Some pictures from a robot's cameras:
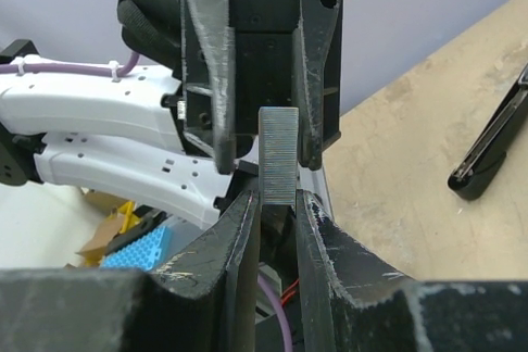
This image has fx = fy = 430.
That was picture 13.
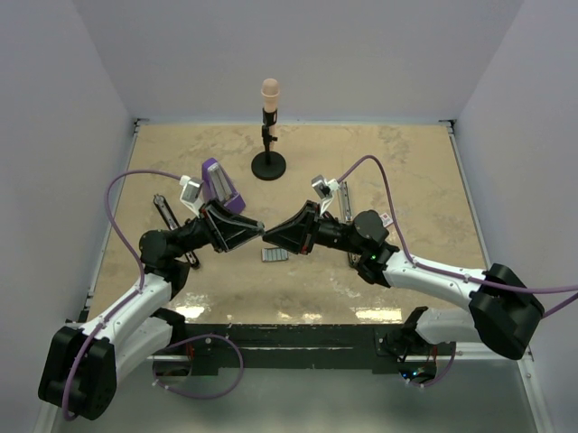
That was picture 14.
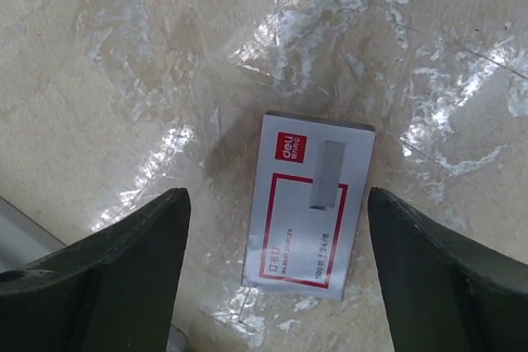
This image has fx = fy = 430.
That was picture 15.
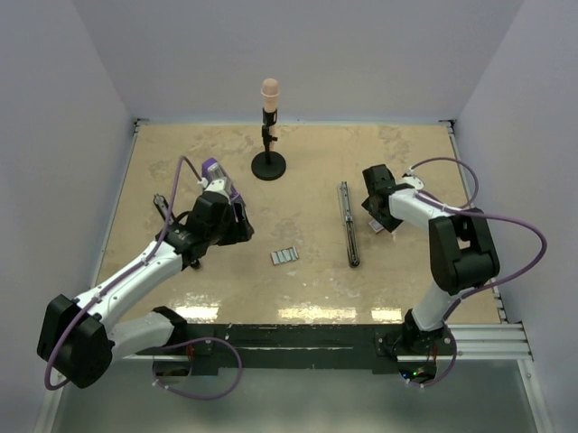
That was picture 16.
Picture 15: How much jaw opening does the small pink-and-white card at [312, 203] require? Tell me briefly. Approximately 3.8 centimeters.
